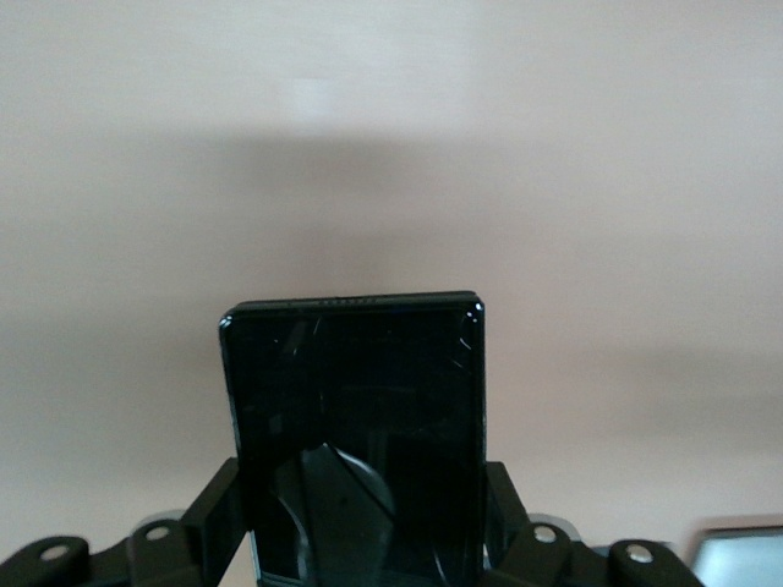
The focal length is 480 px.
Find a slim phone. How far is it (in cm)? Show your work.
Location: (357, 391)
Opposite edges: (237, 442), (485, 438)
Span in pixels = √((485 - 237)² + (442 - 438)²) = 248 px
Physical span ≈ 7.1 cm
Distance = focal length × physical span / span in pixels = 480 × 7.1 / 248 = 13.7 cm
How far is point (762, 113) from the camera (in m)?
0.296
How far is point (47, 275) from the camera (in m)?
0.286
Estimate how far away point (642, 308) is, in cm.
34.4
